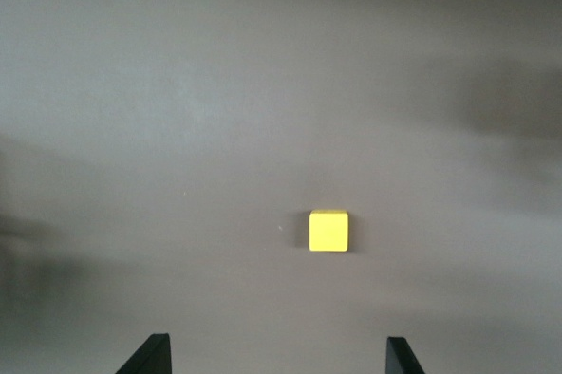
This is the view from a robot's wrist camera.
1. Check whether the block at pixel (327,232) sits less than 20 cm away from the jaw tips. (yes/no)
No
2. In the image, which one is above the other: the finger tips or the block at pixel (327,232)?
The block at pixel (327,232)
